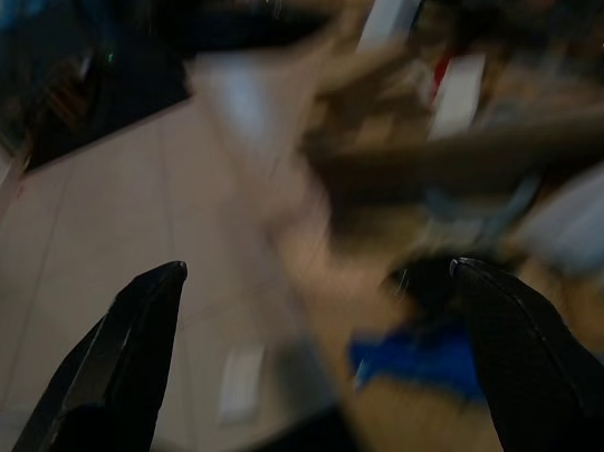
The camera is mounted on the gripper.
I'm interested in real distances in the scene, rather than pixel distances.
Straight-line distance, the point at (594,201) to the point at (289,239): seven inches.
Straight-line distance, the point at (596,21) to the point at (513,282): eleven inches.
Straight-line distance, the point at (306,275) to the point at (413,189): three inches.
For the point at (596,21) versus the point at (513,282), the deeper object is the point at (596,21).
From the viewpoint of this photo, the point at (413,189) is eleven inches away.
From the lens, the point at (274,166) is about sixteen inches away.
The estimated depth of the point at (289,239) from the camera is twelve inches.
The point at (594,201) appears at a camera distance of eight inches.
